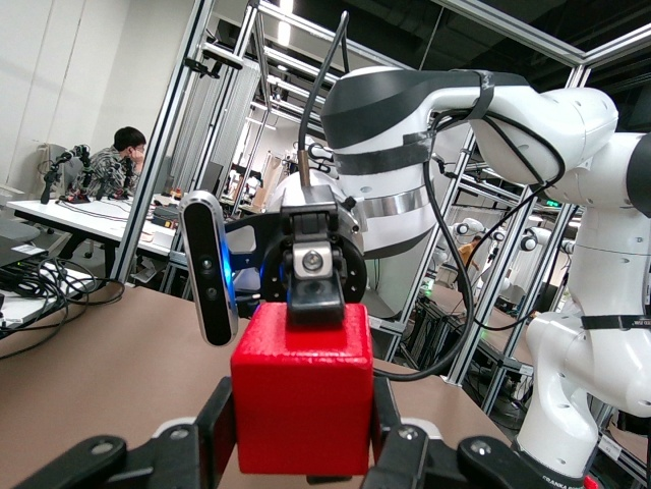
**Question:** Point to the cube.
**Answer:** [303, 386]

**Question:** Checking: how far is the spot at pixel [196, 54] from the spot at pixel [195, 265]? Reply in plain English.
**Answer:** distance from the spot at pixel [196, 54] to the spot at pixel [195, 265] is roughly 1120 millimetres

**Question:** How far does the camera sit from the spot at pixel [303, 225]? Reply in plain English.
**Answer:** In this image, the depth of the spot at pixel [303, 225] is roughly 208 millimetres.

